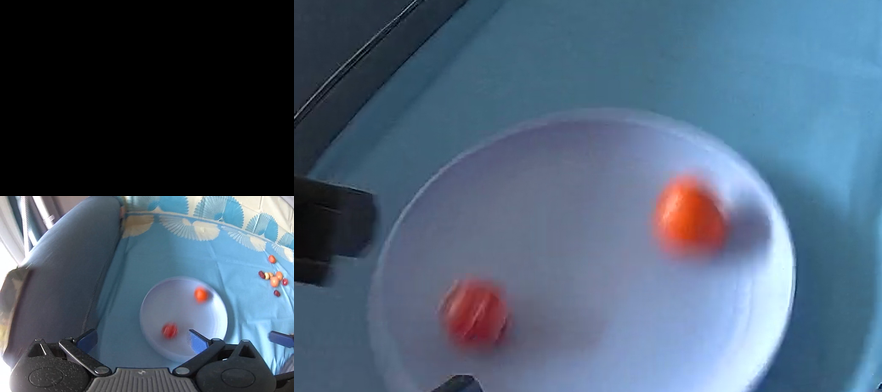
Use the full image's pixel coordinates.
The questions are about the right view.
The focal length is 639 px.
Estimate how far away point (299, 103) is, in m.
0.332
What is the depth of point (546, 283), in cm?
30.0
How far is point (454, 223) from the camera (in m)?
0.309
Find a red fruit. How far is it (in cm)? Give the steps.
Position in the image: (473, 312)
Edge pixels: (474, 279), (474, 350)
Span in pixels = 350 − 279 = 71 px
True span ≈ 3.2 cm
Distance = focal length × true span / span in pixels = 639 × 3.2 / 71 = 28.8 cm
